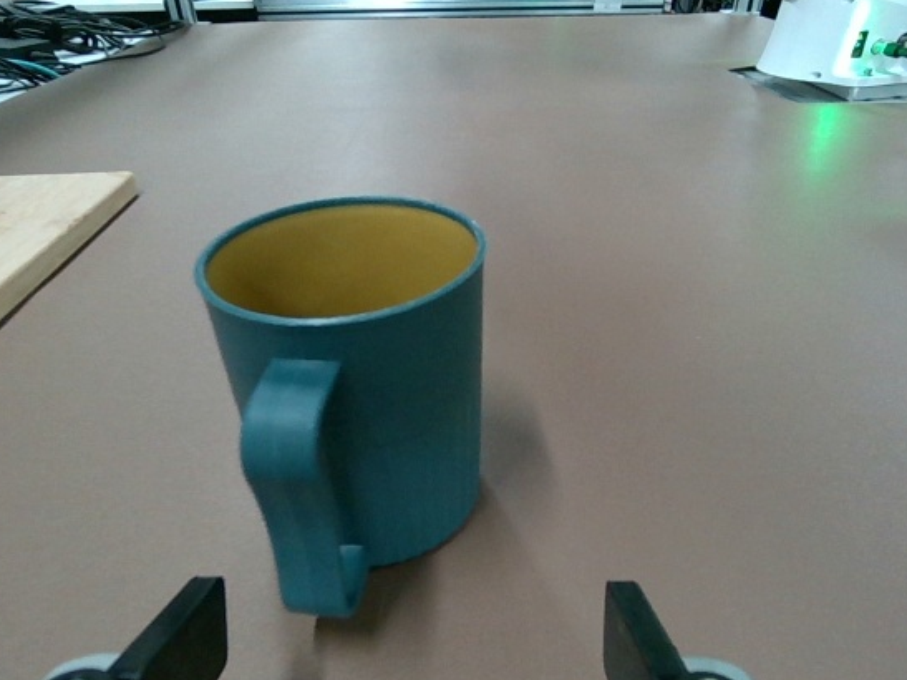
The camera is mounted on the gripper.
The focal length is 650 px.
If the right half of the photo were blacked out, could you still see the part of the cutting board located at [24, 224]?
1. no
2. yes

2

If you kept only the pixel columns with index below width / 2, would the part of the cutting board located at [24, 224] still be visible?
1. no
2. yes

2

